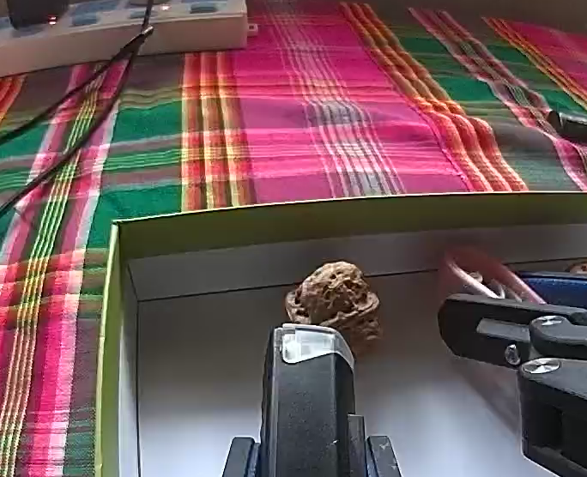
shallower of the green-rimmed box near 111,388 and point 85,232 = green-rimmed box near 111,388
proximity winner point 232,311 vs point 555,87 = point 232,311
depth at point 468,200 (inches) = 6.6
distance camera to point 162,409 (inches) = 5.5
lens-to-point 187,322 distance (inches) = 6.5
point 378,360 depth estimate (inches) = 6.1
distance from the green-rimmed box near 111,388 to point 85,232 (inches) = 3.8
